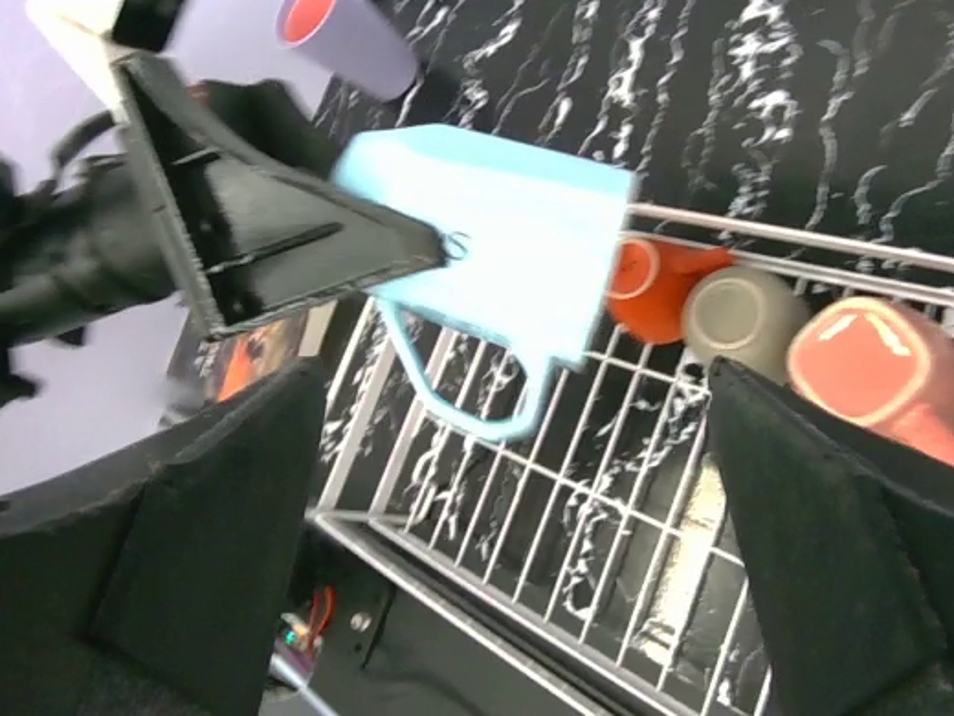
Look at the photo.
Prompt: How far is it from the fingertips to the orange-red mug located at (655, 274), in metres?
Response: around 0.278 m

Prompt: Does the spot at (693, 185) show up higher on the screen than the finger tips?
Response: yes

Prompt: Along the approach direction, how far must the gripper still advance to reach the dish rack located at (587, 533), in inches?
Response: around 4.2 in

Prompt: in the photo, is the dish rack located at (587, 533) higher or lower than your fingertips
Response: lower

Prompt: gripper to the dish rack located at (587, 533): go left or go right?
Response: right

